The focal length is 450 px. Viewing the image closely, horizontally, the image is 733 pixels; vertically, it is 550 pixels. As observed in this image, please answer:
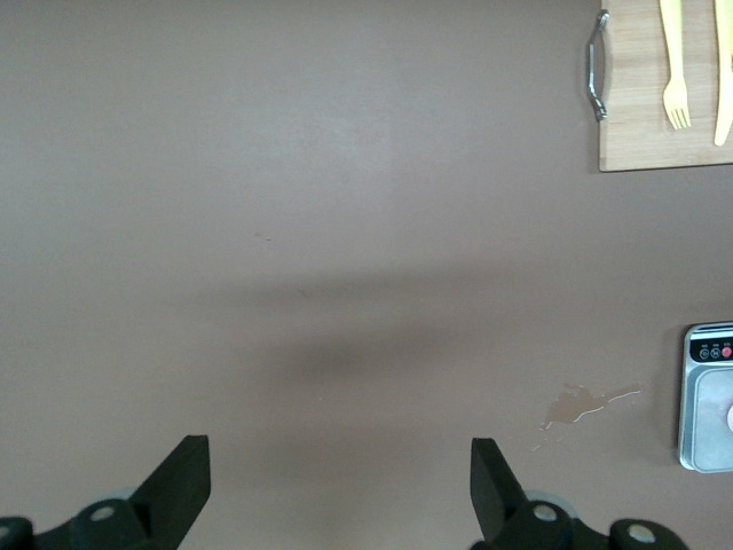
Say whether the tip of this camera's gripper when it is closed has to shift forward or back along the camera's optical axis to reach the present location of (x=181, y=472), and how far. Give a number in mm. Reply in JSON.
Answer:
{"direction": "back", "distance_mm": 36}

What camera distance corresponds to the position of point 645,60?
0.507 m

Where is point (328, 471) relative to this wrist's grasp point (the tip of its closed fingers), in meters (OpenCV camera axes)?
(-0.047, 0.197, 0.435)

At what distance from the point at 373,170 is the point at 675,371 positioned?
481mm

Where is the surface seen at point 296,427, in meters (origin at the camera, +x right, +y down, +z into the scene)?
(-0.098, 0.196, 0.586)

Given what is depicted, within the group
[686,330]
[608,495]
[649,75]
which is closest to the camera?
[649,75]

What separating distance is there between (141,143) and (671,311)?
68.9 centimetres

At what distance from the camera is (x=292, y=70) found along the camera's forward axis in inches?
19.73

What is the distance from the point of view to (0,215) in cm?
52.0

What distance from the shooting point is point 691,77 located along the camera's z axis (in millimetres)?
510

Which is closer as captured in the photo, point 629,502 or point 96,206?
point 96,206

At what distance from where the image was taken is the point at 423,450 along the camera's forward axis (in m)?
0.599

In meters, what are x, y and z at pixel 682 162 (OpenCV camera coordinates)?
(0.375, -0.142, 0.529)

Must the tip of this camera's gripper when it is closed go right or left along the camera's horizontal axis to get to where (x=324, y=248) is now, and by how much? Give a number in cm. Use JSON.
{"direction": "left", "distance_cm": 4.5}

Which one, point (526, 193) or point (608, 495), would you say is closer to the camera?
point (526, 193)

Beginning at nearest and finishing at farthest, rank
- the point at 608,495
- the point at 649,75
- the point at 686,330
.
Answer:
1. the point at 649,75
2. the point at 686,330
3. the point at 608,495

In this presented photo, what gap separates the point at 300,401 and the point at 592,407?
39.2 cm

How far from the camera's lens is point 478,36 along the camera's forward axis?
0.501 m

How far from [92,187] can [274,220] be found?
0.216 metres

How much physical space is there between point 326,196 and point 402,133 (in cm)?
11.5

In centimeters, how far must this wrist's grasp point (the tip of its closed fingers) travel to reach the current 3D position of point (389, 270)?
39.4

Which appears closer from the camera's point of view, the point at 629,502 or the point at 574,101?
the point at 574,101

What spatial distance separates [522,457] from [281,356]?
1.171 feet

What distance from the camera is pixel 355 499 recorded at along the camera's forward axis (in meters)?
0.609

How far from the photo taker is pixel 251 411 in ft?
1.900

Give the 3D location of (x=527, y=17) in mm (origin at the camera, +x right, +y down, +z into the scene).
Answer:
(179, -298, 499)

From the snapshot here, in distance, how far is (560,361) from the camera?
58.1 cm
